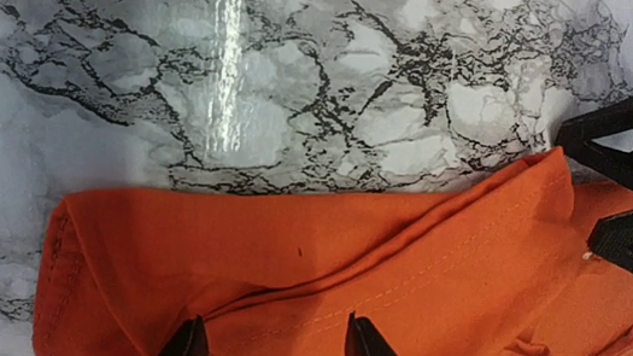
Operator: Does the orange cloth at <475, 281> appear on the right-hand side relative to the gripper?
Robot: yes
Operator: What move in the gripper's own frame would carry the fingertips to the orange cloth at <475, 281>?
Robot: 8.0 centimeters right, 2.8 centimeters down, 4.0 centimeters forward
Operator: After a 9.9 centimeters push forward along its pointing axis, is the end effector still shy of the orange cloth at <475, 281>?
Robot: no
